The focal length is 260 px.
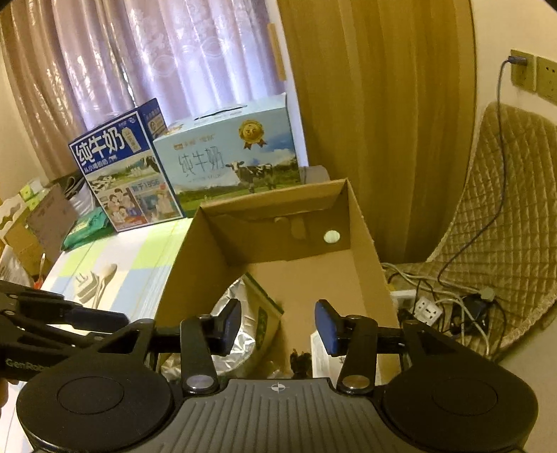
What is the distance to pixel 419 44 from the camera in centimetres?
45.5

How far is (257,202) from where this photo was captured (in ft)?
1.180

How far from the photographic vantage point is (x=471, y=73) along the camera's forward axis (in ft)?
1.562

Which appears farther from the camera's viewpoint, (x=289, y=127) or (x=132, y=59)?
(x=132, y=59)

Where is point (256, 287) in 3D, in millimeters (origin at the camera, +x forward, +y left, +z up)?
(332, 28, -78)

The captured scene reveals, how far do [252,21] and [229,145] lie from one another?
1006mm

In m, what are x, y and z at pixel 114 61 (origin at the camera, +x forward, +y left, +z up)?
(1.051, 0.899, 0.932)

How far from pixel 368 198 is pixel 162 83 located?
1.233m

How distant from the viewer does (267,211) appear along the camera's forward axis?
368 mm

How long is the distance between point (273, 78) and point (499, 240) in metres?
1.209

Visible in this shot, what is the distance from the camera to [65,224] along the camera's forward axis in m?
1.140

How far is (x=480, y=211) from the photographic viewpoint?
538 mm

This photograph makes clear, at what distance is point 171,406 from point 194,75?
1500 millimetres

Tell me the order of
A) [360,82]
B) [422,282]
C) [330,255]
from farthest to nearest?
[422,282] > [360,82] > [330,255]

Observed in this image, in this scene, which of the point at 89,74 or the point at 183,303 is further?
the point at 89,74

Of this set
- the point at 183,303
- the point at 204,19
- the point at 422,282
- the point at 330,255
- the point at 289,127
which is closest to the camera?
the point at 183,303

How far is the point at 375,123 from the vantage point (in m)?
0.591

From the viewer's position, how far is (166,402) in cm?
4.5

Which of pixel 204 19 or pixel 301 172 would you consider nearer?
pixel 301 172

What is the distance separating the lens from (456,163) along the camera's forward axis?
654 millimetres

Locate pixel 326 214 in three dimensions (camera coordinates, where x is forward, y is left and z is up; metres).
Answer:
(0.370, -0.068, 0.017)

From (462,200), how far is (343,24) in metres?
0.543

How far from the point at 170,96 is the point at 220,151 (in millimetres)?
1083
